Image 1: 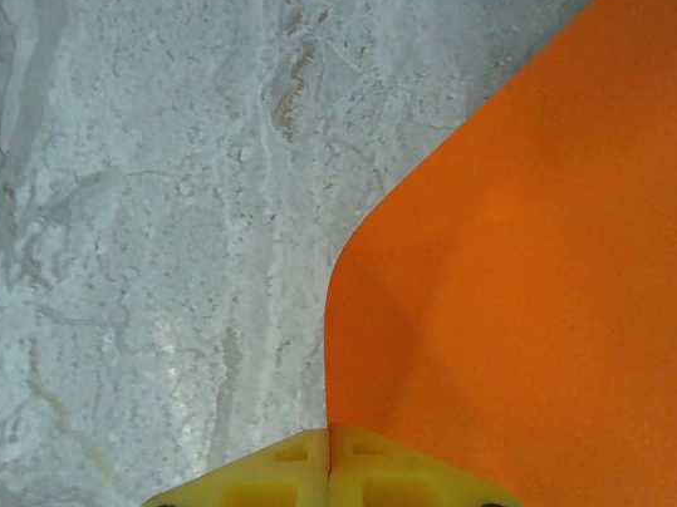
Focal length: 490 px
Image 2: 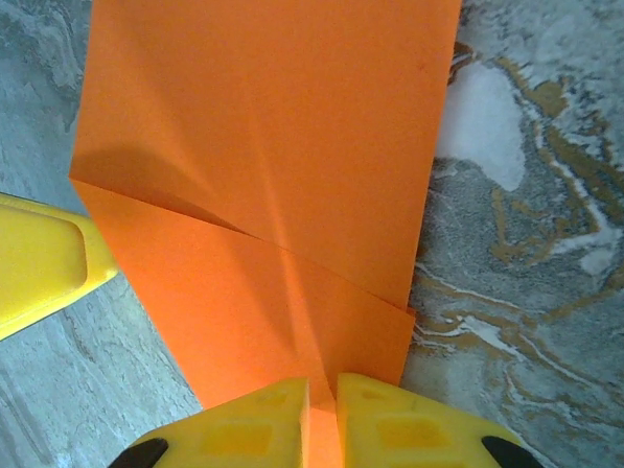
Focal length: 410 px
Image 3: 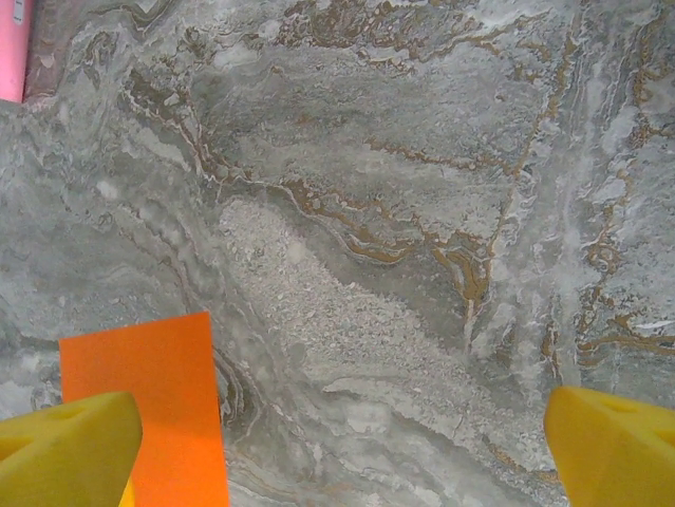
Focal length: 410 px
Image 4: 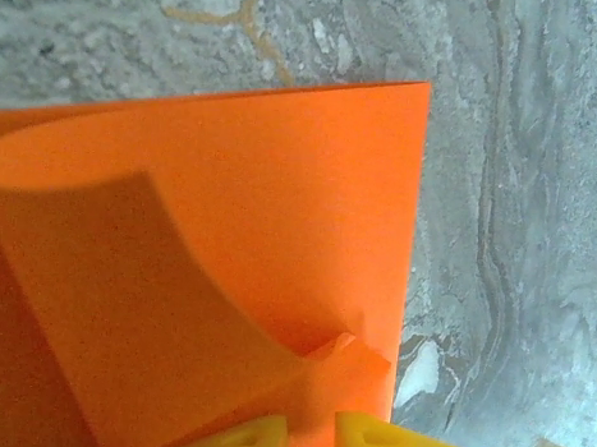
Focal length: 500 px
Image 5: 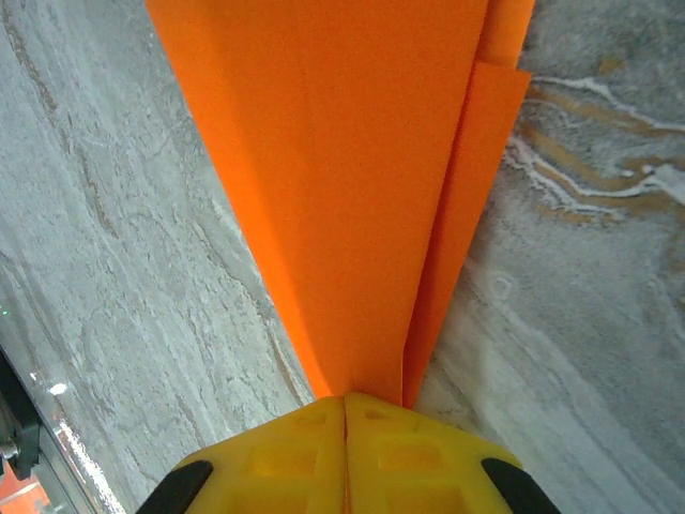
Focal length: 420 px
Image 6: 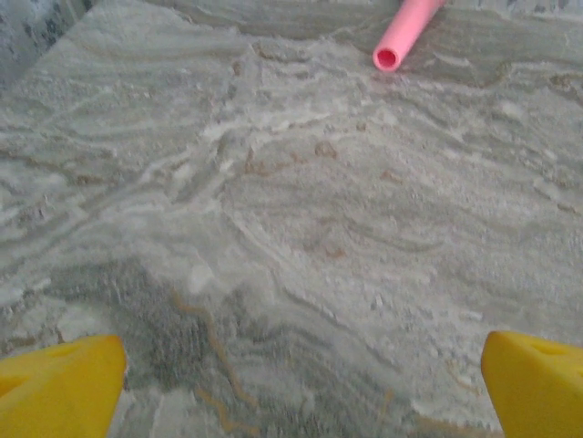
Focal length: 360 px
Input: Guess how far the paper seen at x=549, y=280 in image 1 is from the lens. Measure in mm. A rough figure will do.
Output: approximately 116 millimetres
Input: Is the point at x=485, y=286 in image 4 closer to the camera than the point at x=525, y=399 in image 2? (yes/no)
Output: no
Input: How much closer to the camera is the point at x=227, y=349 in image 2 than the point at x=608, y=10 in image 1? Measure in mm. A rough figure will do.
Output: 27 millimetres
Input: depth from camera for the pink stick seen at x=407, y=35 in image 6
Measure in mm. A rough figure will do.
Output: approximately 277 millimetres
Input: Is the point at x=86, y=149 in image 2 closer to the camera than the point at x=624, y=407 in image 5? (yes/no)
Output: no
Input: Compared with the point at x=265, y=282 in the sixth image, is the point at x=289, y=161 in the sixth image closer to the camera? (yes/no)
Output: no
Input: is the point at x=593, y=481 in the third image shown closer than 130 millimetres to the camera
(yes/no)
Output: yes
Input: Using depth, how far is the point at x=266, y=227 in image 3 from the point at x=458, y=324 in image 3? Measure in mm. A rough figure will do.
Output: approximately 121 millimetres
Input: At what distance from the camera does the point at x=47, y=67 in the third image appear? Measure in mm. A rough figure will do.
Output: approximately 399 millimetres
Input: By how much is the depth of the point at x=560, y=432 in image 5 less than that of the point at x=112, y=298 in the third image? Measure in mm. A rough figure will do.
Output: 253 millimetres
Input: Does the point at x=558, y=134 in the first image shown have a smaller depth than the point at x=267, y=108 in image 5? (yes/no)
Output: no
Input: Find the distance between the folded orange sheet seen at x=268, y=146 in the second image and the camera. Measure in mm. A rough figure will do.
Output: approximately 91 millimetres
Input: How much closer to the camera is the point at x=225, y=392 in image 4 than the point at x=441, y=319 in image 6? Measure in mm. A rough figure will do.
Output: 78 millimetres
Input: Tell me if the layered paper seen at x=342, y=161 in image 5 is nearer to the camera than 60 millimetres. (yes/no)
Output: no
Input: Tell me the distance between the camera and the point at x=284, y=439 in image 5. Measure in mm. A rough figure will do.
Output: approximately 71 millimetres
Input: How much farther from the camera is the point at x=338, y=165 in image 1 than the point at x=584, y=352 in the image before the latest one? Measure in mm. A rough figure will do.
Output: 79 millimetres
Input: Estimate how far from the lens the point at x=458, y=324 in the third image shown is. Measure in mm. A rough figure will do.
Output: approximately 179 millimetres
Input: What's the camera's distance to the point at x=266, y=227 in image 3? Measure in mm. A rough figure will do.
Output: approximately 240 millimetres
